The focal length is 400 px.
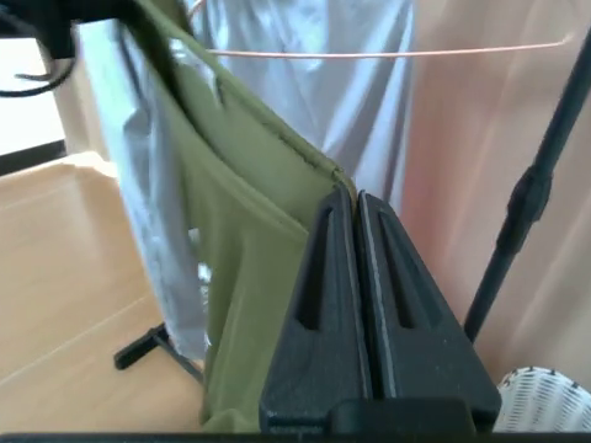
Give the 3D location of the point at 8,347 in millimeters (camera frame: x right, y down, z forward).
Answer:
(-746, 329, 1075)

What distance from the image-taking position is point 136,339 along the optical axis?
1.09 meters

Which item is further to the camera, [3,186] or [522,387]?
[3,186]

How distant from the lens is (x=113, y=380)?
1.00m

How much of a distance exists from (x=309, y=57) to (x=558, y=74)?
36.2 cm

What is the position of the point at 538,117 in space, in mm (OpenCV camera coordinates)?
(375, -161, 582)

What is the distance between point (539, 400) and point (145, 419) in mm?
820

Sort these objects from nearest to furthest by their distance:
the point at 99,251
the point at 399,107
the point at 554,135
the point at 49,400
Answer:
1. the point at 554,135
2. the point at 399,107
3. the point at 49,400
4. the point at 99,251

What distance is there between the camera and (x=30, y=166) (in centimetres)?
173.2

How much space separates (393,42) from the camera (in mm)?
536

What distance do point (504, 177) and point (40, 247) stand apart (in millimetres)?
1402

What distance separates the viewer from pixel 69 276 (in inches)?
49.84

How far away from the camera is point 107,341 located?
3.566 feet

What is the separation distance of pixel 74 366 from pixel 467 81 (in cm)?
110.1

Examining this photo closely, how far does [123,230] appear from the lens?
4.706ft

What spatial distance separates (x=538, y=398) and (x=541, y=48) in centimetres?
54.1

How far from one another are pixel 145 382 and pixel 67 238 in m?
0.66

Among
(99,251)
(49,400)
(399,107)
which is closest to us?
(399,107)

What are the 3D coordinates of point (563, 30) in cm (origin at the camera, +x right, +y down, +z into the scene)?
(36.9, -26.4, 51.4)

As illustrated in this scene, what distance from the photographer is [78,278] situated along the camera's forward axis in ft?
4.12

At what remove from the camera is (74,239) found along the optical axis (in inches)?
54.81
